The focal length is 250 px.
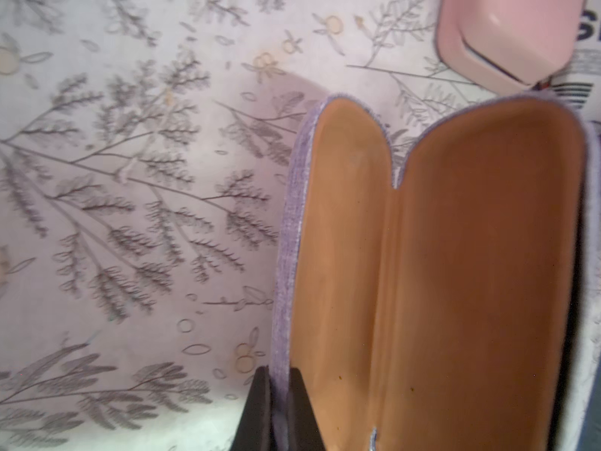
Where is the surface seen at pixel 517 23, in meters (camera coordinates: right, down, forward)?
(0.103, -0.090, 0.130)

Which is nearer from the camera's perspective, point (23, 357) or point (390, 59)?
point (23, 357)

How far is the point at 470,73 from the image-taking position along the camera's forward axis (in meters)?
0.15

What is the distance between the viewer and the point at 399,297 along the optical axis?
0.407ft

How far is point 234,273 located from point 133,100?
78 millimetres

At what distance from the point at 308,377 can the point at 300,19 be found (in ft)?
0.51

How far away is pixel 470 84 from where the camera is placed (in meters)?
0.16

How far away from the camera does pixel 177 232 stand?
4.12 inches

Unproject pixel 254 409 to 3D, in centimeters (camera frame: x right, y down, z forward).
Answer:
(-1.3, 4.9, 7.0)

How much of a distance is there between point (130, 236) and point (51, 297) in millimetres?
34

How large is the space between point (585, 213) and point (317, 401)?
0.368 feet

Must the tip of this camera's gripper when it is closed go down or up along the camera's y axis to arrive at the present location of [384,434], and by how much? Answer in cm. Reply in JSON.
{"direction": "down", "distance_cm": 3.9}

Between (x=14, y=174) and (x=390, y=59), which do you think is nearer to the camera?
(x=14, y=174)

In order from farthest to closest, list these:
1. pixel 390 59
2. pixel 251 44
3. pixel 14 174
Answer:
pixel 390 59, pixel 251 44, pixel 14 174

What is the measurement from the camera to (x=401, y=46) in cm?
14.4

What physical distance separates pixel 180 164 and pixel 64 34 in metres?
0.06

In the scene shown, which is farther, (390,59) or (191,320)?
(390,59)

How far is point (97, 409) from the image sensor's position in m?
0.09

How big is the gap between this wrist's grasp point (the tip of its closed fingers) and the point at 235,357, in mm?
32

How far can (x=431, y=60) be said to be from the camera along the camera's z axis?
0.495 feet

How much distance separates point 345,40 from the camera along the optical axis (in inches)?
5.18

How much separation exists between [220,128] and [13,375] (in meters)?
0.12

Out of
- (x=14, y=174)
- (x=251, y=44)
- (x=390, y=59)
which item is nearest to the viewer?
(x=14, y=174)

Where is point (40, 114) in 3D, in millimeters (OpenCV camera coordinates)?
(-95, -38, 88)

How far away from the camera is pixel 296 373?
0.284 ft

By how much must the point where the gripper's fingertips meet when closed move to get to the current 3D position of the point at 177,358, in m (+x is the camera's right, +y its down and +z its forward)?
(-0.048, 0.001, 0.011)

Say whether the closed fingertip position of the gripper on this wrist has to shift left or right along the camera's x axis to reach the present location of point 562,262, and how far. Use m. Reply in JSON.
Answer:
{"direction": "right", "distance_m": 0.084}
